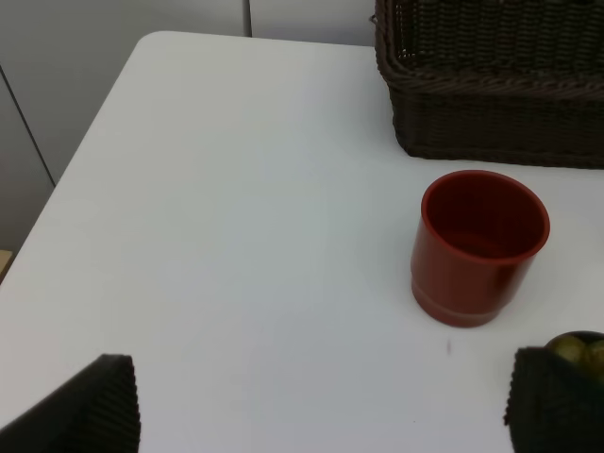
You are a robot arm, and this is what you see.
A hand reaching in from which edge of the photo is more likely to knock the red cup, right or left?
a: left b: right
b: right
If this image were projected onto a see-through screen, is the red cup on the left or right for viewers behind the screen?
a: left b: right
a: left
